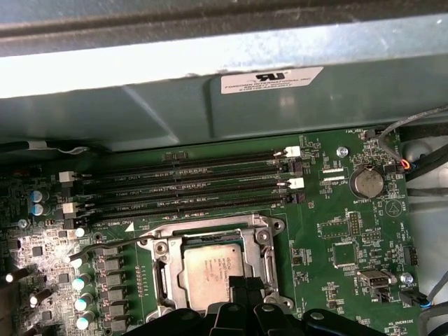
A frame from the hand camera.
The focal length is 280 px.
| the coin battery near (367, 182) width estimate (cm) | 2.3 |
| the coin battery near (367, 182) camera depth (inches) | 7.5 |
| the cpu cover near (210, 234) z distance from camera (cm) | 19.2 |
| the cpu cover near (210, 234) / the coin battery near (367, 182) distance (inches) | 4.5 |
